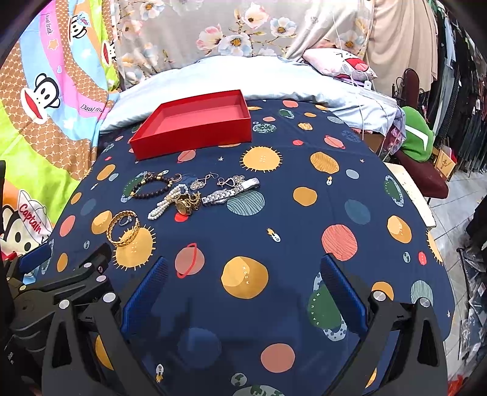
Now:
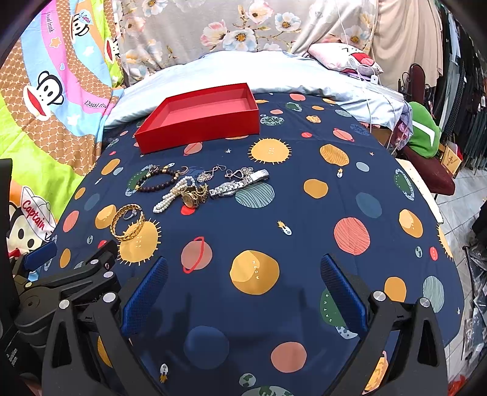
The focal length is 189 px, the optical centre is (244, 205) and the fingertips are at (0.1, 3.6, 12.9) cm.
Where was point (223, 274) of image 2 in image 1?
[215, 279]
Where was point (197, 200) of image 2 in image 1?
[190, 208]
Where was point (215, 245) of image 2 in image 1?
[207, 251]
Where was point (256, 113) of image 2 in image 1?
[248, 121]
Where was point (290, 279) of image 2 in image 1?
[280, 284]
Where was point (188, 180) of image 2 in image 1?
[181, 188]
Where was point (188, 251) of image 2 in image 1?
[182, 256]
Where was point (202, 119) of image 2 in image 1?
[196, 127]
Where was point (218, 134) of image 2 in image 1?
[212, 141]
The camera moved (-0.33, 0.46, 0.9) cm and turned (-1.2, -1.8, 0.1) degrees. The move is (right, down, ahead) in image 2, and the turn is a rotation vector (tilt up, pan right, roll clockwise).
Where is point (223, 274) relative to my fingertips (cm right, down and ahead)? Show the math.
Same point in image 1: (215, 279)
Lens distortion: small
With the camera's turn undone = (215, 279) rotated by (1.2, 1.8, -0.1) degrees = (221, 274)
Disparity in x = 221 - 223 = -2 px, too small to triangulate
Depth ≈ 17.4 cm
Right of the camera ≈ -2.0 cm
Down from the camera ≈ 6.7 cm
Offset = (right, down, depth) - fingertips = (-2.0, 6.7, 17.4) - (0.1, 3.6, 12.9) = (-2.1, 3.1, 4.5) cm
Between the fingers? no
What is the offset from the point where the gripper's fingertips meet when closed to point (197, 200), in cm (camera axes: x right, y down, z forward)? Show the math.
Same point in image 1: (190, 208)
Lens distortion: small
With the camera's turn undone = (190, 208) rotated by (1.2, 1.8, -0.1) degrees = (196, 204)
Disparity in y = 204 - 200 = 4 px, too small to triangulate
Depth ≈ 22.7 cm
Right of the camera ≈ -5.8 cm
Down from the camera ≈ -0.5 cm
Offset = (right, down, depth) - fingertips = (-5.8, -0.5, 22.7) - (0.1, 3.6, 12.9) = (-5.9, -4.1, 9.8) cm
Between the fingers? no
